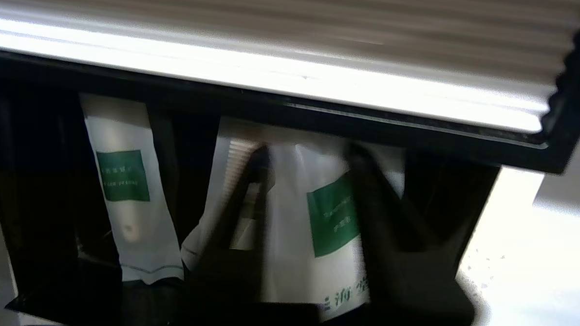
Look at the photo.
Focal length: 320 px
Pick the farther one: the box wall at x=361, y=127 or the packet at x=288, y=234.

the packet

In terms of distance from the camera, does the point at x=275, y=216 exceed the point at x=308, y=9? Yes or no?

yes

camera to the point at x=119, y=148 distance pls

15.0 centimeters

